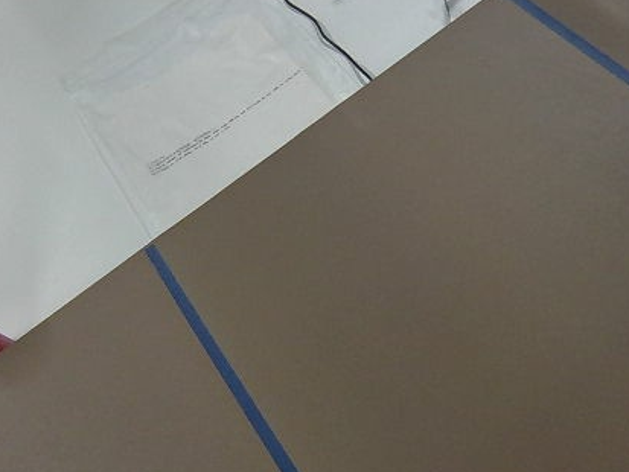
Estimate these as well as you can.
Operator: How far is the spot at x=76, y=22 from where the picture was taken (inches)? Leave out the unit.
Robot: 39.0
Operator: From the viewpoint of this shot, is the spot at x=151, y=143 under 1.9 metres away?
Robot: Yes
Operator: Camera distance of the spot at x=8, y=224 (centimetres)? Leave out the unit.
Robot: 84.9
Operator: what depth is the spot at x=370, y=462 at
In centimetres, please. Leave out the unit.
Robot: 48.2
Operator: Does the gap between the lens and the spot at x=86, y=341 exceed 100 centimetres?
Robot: No
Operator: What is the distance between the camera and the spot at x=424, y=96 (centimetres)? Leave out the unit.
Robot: 62.2
